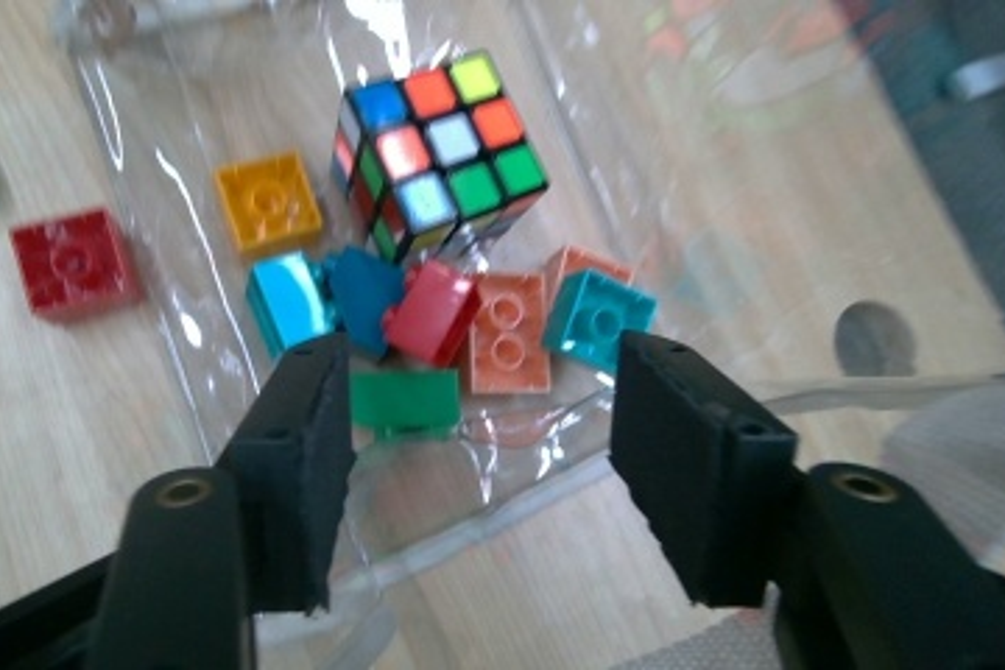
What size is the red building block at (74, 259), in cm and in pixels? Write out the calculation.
True size: about 3.4 cm
Endpoints: (63, 218), (90, 315)
Size in pixels = sqrt((90 - 63)^2 + (315 - 218)^2) = 101 px
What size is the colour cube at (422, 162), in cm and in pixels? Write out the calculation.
True size: about 7.1 cm
Endpoints: (342, 187), (524, 132)
Size in pixels = sqrt((524 - 342)^2 + (187 - 132)^2) = 190 px
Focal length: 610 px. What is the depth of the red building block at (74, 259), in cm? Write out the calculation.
Depth = focal length * true size / size in pixels = 610 * 3.4 / 101 = 20.5 cm
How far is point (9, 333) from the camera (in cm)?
21.7
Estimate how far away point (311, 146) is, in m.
0.25
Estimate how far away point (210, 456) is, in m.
0.23
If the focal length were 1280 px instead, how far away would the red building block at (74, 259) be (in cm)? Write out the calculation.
Depth = focal length * true size / size in pixels = 1280 * 3.4 / 101 = 43.1 cm
